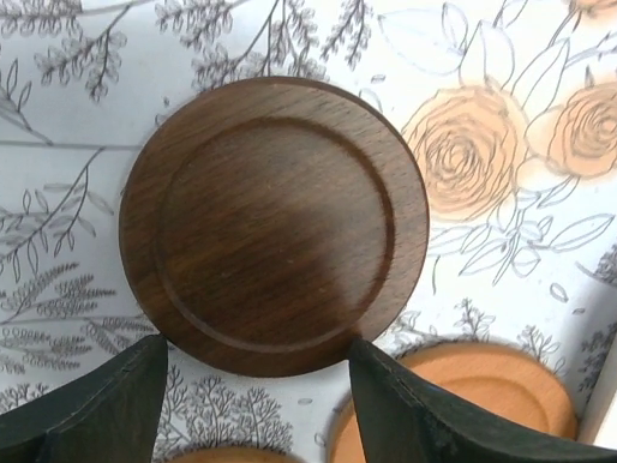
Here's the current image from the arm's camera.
The brown coaster at 274,210 is roughly 9 cm across.
The z-distance from the camera to the brown coaster at 274,210 is 13 cm.
